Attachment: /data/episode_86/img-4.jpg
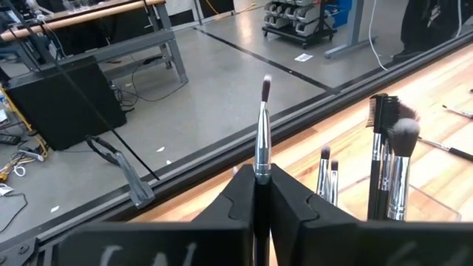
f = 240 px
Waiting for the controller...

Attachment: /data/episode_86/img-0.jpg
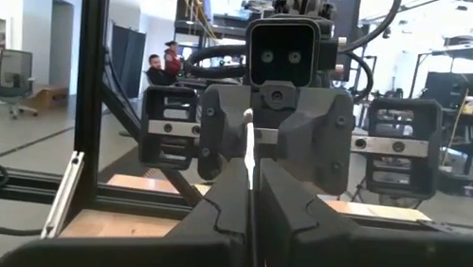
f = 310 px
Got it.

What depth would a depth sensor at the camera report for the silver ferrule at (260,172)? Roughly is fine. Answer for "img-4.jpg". Around 0.1 m.
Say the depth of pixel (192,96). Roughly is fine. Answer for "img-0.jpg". Looks like 0.2 m.
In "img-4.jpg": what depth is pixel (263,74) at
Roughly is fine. 2.6 m or so.
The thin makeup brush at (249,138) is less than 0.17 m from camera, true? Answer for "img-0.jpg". Yes
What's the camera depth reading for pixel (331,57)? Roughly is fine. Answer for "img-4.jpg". Close to 2.6 m.
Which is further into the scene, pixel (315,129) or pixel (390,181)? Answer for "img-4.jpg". Pixel (315,129) is deeper.
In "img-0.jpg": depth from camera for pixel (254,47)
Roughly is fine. I'd estimate 0.2 m.
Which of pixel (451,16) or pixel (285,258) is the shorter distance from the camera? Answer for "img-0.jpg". Pixel (285,258) is the nearer one.
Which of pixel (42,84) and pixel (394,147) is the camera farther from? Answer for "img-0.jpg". Pixel (42,84) is deeper.
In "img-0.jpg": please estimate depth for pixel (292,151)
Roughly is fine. 0.2 m or so.
